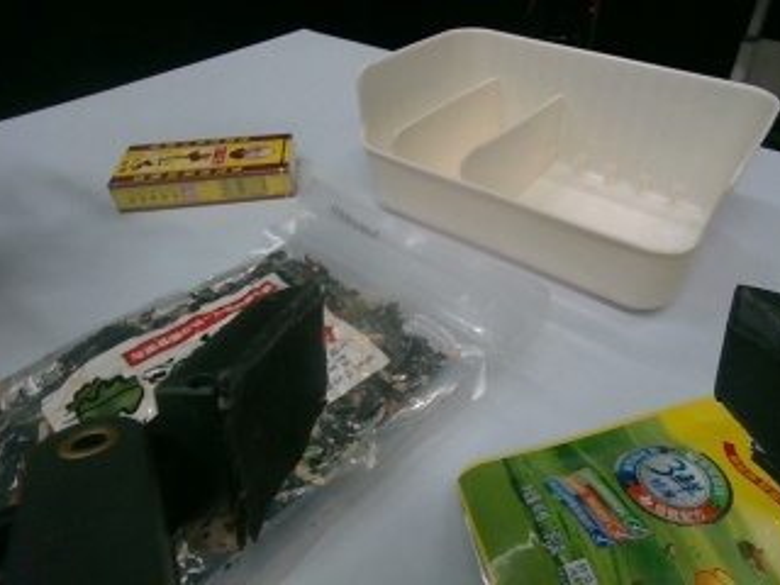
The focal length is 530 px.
Next: overall length of the tray. Use a full sentence.
From one end to the other, the tray is roughly 0.250 m.
